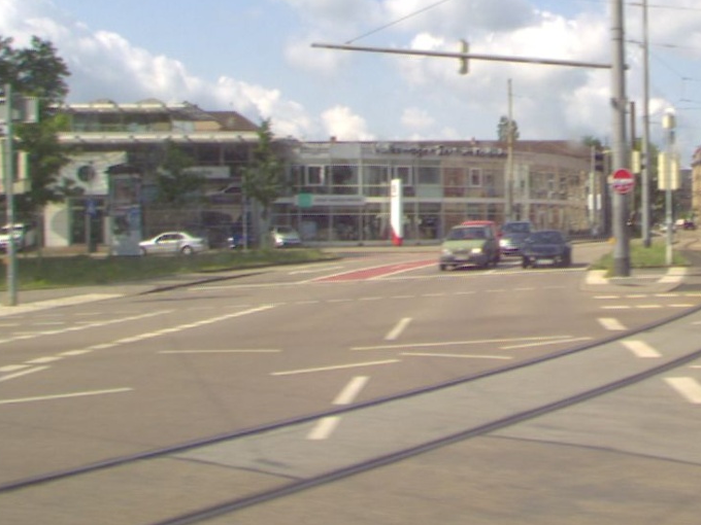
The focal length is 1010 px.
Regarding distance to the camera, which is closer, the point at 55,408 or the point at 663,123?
the point at 55,408

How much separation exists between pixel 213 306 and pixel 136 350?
7856mm

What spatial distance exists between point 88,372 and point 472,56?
1809 cm

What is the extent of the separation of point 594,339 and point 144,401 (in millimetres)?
6137

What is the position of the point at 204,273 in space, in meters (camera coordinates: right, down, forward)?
(-4.50, 0.31, 33.21)

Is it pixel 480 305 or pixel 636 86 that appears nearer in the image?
pixel 480 305

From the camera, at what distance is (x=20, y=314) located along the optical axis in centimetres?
1969

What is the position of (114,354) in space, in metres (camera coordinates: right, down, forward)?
(-2.62, 1.00, 12.04)

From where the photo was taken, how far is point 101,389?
31.0 feet

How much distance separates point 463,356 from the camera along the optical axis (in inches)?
444

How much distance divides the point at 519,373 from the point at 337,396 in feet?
6.80

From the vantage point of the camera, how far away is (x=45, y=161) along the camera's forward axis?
33.2 metres

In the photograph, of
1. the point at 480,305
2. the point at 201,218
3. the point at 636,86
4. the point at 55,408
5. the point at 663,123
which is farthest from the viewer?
the point at 201,218

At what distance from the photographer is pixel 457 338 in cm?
1299

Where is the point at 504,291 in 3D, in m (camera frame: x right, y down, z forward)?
(3.22, 0.59, 20.77)

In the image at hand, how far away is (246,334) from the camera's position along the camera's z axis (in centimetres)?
1393

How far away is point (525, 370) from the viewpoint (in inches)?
395

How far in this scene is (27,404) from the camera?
8.78 metres

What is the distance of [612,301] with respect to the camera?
1836 centimetres

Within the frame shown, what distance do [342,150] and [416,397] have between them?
66653 millimetres

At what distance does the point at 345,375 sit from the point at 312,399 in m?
1.34

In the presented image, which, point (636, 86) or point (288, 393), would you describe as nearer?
point (288, 393)

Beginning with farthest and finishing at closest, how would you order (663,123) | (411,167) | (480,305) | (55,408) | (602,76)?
(411,167)
(663,123)
(602,76)
(480,305)
(55,408)
